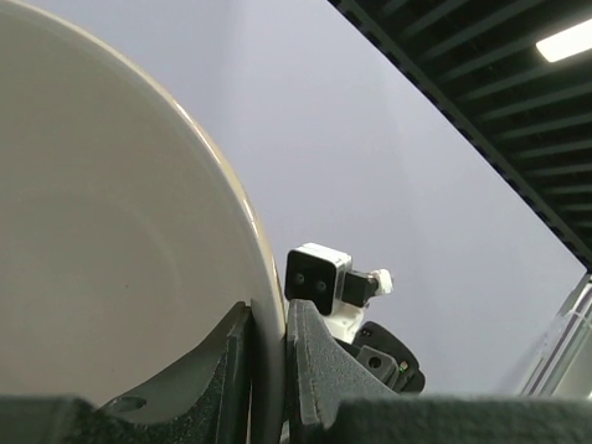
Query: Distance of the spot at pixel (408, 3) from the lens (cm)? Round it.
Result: 240 centimeters
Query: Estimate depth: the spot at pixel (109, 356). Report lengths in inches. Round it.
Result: 7 inches
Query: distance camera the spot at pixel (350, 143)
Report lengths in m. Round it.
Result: 0.74 meters
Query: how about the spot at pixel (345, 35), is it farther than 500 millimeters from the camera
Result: yes
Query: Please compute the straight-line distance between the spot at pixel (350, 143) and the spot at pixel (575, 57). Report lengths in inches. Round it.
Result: 71 inches
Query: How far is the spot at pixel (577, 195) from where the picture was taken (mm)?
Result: 2712 millimeters
